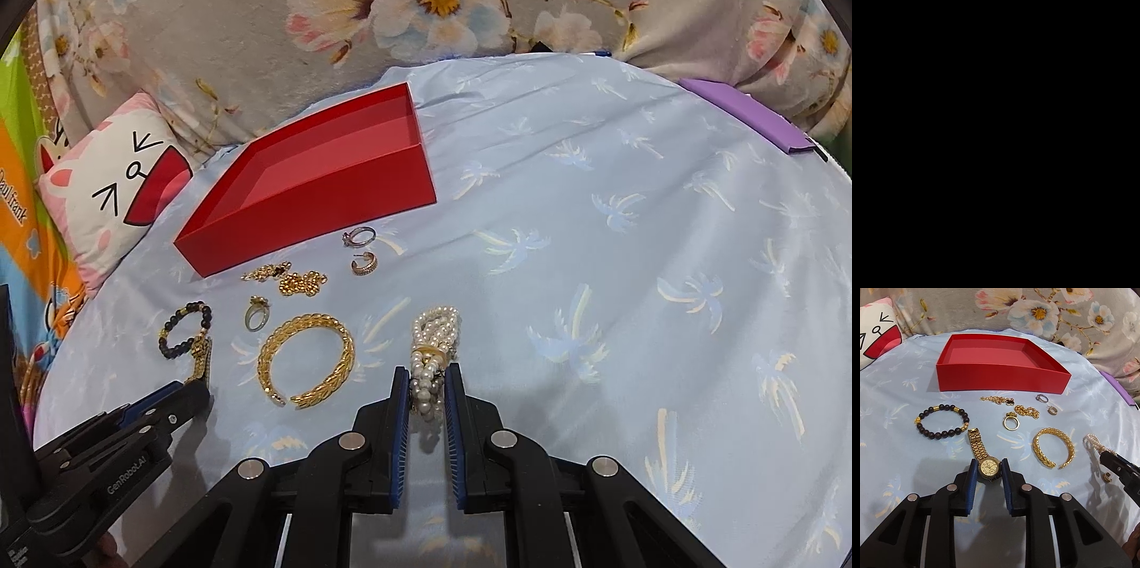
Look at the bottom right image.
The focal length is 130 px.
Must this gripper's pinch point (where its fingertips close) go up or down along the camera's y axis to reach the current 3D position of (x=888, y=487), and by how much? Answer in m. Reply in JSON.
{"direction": "down", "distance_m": 0.028}

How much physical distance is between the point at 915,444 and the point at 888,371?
0.262 m

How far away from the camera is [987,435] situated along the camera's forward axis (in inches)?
6.16

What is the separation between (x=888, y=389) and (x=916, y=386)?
2.65 inches

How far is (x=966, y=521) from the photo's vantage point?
0.303 feet

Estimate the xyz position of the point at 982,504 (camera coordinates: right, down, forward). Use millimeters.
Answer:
(-15, 69, 106)

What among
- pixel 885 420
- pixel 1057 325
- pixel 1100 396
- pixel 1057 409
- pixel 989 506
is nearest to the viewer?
pixel 989 506

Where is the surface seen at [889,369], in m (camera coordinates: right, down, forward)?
(-0.286, -0.155, 0.231)

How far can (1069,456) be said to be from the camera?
155 millimetres

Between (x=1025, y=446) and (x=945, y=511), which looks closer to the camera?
(x=945, y=511)

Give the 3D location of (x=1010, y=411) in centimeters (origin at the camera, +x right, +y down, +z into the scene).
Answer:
(1.4, -2.4, 19.1)

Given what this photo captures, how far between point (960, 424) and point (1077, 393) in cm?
27.5

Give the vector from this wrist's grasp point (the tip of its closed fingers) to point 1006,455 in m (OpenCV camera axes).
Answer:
(0.018, -0.004, 0.013)

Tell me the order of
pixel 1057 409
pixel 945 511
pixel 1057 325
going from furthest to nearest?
pixel 1057 325 > pixel 1057 409 > pixel 945 511

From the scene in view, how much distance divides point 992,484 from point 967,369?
156 millimetres

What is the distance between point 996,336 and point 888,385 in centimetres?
32.5

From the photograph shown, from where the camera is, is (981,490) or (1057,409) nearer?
(981,490)

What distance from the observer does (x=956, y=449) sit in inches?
5.42

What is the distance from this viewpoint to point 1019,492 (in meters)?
0.072

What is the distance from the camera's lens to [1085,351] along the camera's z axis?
0.500 metres

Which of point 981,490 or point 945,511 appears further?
point 981,490

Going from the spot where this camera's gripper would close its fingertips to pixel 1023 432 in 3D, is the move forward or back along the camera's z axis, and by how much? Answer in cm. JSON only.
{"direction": "forward", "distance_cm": 3.8}

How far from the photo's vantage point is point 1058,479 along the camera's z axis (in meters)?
0.133

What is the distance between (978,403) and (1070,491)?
17.1 centimetres

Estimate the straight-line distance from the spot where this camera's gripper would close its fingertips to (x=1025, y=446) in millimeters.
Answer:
50

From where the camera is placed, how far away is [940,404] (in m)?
0.176

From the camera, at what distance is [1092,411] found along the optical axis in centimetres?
24.1
